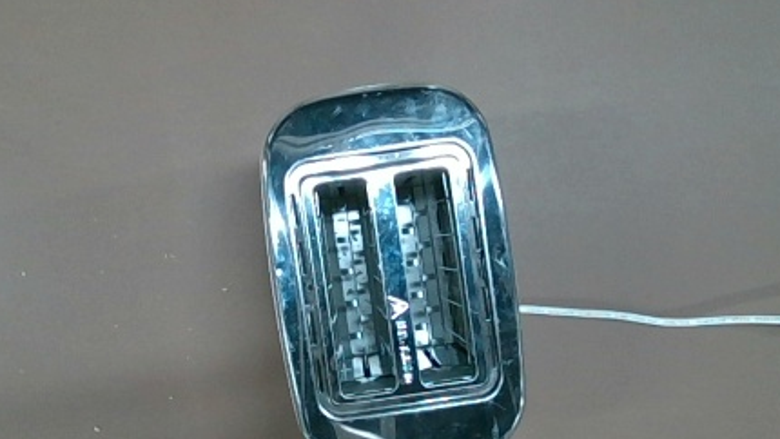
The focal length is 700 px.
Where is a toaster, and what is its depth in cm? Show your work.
Location: (398, 283)
Opposite edges: (274, 296), (511, 262)
Apparent size = sqrt((511 - 274)^2 + (296 - 262)^2) = 239 px
True size: about 15.5 cm
Depth = focal length * true size / apparent size = 700 * 15.5 / 239 = 45.4 cm
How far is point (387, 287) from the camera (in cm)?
44.8
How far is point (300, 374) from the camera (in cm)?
45.5
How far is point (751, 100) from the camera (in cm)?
62.8
